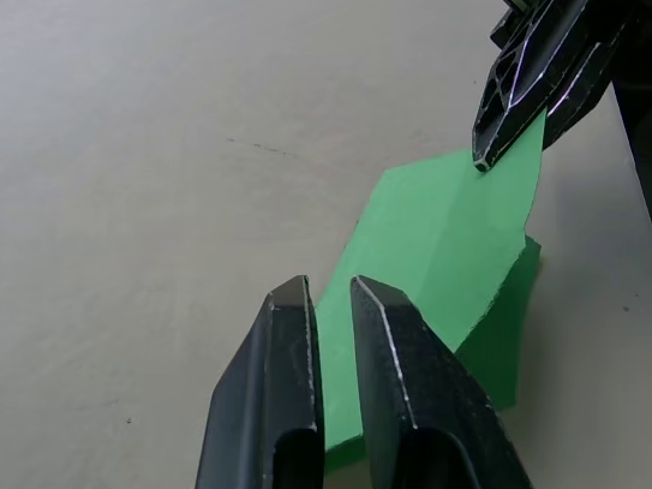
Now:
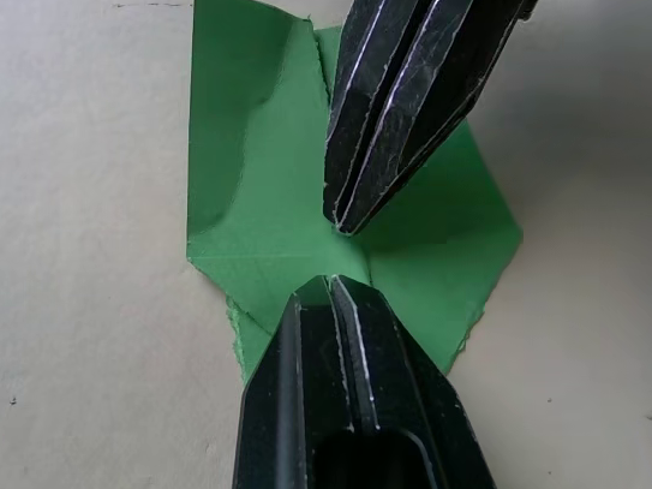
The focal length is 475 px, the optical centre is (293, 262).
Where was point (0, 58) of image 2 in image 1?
[147, 163]
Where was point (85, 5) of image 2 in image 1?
[212, 140]
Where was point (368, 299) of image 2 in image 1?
on the gripper
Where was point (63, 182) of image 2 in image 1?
[187, 265]
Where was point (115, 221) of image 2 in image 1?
[224, 303]
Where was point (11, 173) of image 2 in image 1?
[148, 250]
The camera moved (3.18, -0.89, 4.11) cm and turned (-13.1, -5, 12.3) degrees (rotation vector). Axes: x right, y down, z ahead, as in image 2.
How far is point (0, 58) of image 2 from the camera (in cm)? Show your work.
Same point in image 1: (147, 163)
Lens distortion: small
With the camera's turn undone = (147, 163) rotated by (13.1, 5, -12.3) degrees = (152, 79)
Shift in x = 152 - 0 = 152 px
Pixels from centre = 152 - 293 = -141 px
Depth = (focal length × move right - pixels from centre × move ahead) / shift = (475 × 3.18 - (-141) × 4.11) / 152 = (1510.5 - (-579.51)) / 152 = 2090.01 / 152 = 13.8 cm
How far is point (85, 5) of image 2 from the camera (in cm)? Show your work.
Same point in image 1: (212, 140)
Lens distortion: small
With the camera's turn undone = (212, 140) rotated by (13.1, 5, -12.3) degrees = (211, 36)
Shift in x = 211 - 85 = 126 px
Pixels from centre = 211 - 293 = -82 px
Depth = (focal length × move right - pixels from centre × move ahead) / shift = (475 × 3.18 - (-82) × 4.11) / 126 = (1510.5 - (-337.02)) / 126 = 1847.52 / 126 = 14.7 cm
